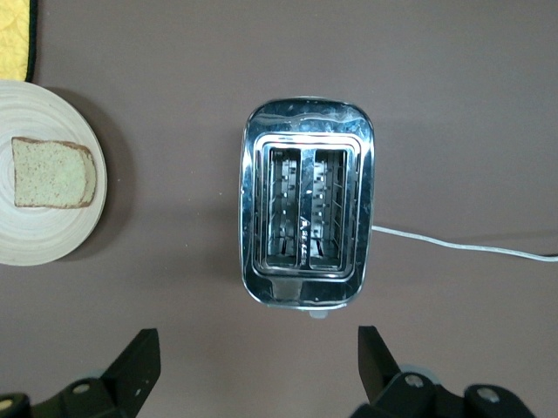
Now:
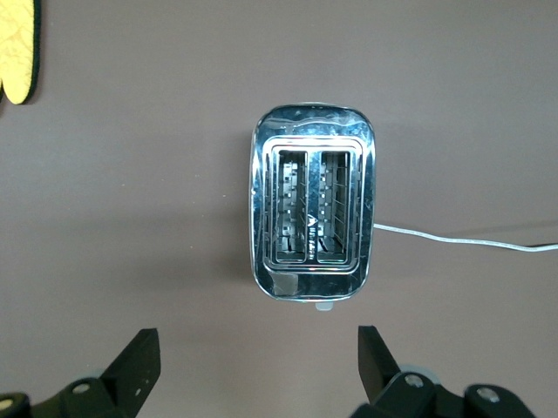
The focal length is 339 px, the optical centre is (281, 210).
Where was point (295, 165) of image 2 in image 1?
[293, 163]
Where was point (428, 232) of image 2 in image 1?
[435, 236]
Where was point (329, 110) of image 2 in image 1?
[324, 104]
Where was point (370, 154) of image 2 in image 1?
[368, 153]
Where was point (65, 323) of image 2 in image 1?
[59, 319]
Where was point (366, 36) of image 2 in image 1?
[373, 27]
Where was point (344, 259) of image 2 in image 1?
[339, 266]
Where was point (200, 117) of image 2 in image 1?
[197, 111]
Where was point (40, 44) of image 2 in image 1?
[36, 35]
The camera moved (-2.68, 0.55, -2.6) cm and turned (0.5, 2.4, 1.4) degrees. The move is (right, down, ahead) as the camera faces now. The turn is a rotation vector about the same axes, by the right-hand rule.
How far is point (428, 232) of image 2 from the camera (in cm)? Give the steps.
Match in image 1: (435, 236)
Lens distortion: small
Corrected for the turn = (435, 236) rotated by (-0.5, -2.4, -1.4) degrees = (419, 235)
Parallax in x = 419 - 428 = -9 px, too small to triangulate
Depth: about 59.7 cm
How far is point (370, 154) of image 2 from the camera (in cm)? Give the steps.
Match in image 1: (368, 153)
Lens distortion: small
Corrected for the turn = (368, 153) rotated by (-0.5, -2.4, -1.4) degrees = (352, 155)
Parallax in x = 352 - 370 = -18 px
Pixels from centre = 352 - 281 = 71 px
Depth = (focal length * move right - pixels from centre * move ahead) / parallax = (339 * (-2.68) - 71 * (-2.6)) / (-18) = (-908.52 - (-184.6)) / (-18) = -723.92 / (-18) = 40.2 cm
